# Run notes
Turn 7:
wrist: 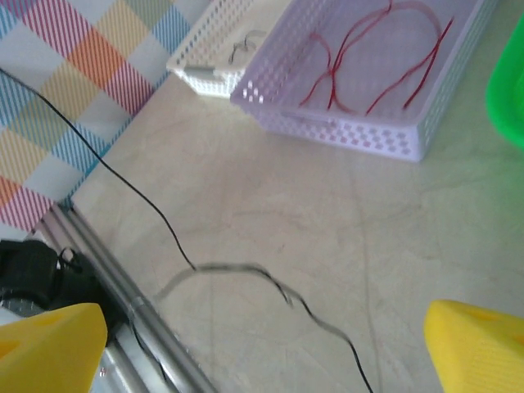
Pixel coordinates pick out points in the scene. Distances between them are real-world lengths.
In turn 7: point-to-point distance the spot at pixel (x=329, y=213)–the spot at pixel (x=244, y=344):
17.5 cm
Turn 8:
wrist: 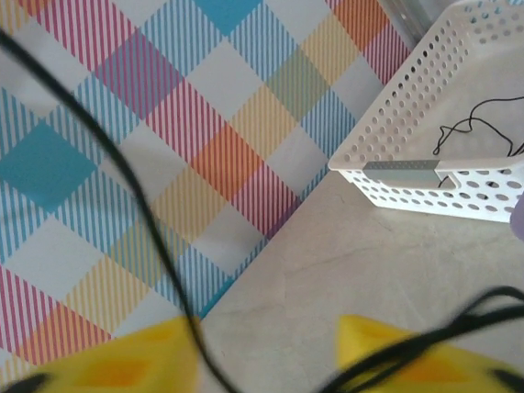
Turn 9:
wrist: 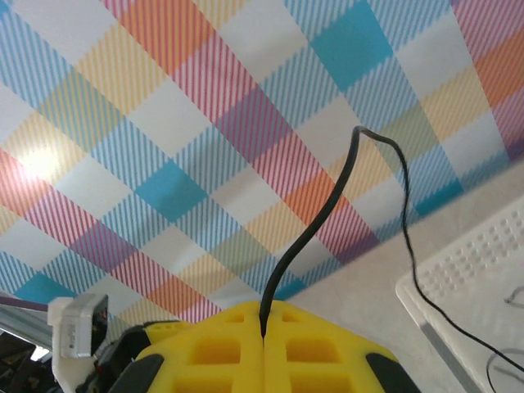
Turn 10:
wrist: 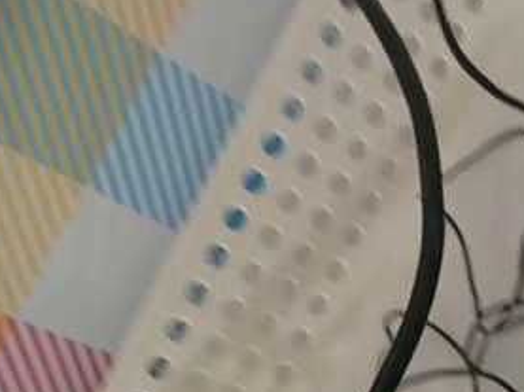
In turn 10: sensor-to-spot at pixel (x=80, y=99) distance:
42.7 cm
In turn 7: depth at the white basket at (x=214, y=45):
63.8 cm
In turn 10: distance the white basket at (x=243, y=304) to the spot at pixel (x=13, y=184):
20.3 cm
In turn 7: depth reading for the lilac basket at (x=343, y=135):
37.3 cm
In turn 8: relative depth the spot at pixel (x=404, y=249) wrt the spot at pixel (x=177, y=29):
-15.5 cm
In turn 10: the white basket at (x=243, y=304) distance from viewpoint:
27.3 cm
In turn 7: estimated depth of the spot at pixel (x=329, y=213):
37.7 cm
